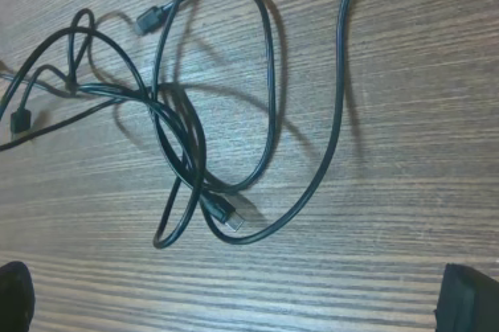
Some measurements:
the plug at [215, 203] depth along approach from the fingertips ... 122 millimetres
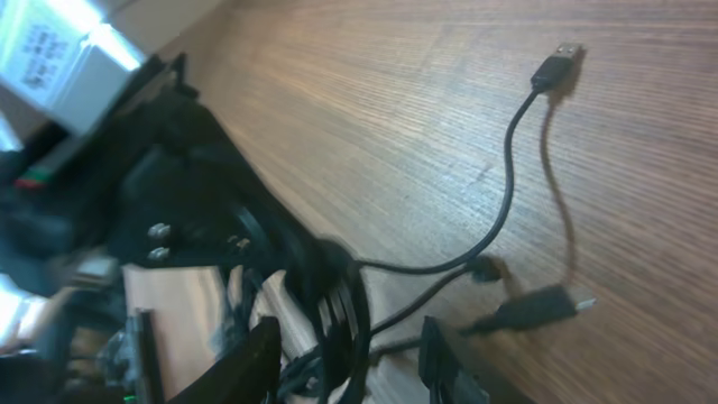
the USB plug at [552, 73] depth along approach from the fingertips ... 140 millimetres
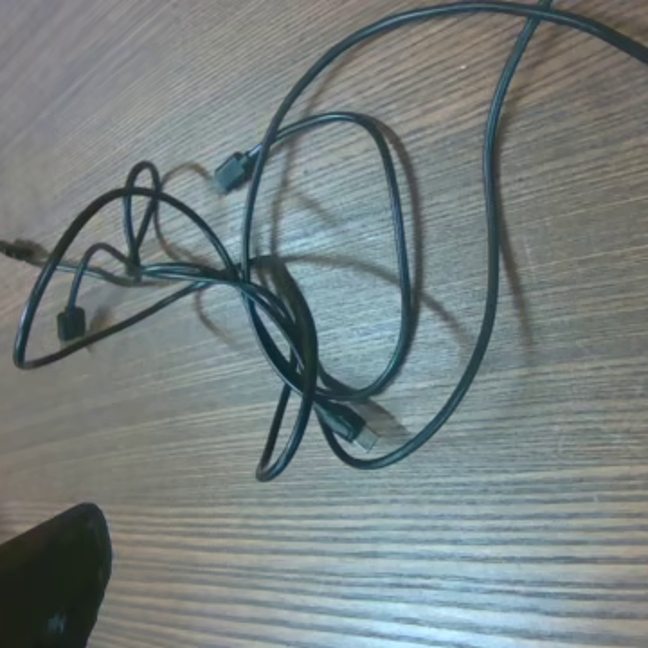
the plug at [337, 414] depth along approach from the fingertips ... 119 millimetres
